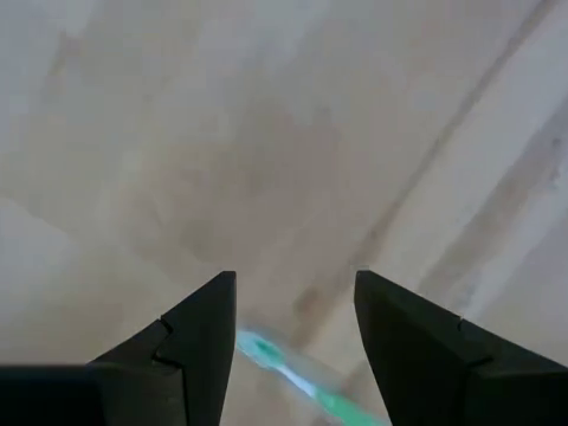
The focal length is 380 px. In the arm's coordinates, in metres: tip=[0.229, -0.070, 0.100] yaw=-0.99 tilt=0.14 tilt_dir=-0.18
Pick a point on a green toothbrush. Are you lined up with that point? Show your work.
Green toothbrush: pixel (259, 349)
Spot straight below the gripper: (258, 204)
Gap right in the image ≈ 0.000 m
Gap up in the image ≈ -0.092 m
Image right, in the arm's axes = (cos(yaw), sin(yaw)) = (cos(-0.99), sin(-0.99)) = (0.549, -0.836)
Image up, in the arm's axes = (-sin(yaw), cos(yaw)) = (0.836, 0.549)
Move = gap right × image right + gap up × image up = 0.000 × (0.549, -0.836) + (-0.092) × (0.836, 0.549) = (-0.077, -0.051) m
Goal = tip + move = (0.229, -0.070) + (-0.077, -0.051) = (0.152, -0.121) m
Distance to move = √((-0.077)² + (-0.051)²) = 0.092 m
Lined up (within 0.02 m)? 0.092 ≥ 0.02, so no
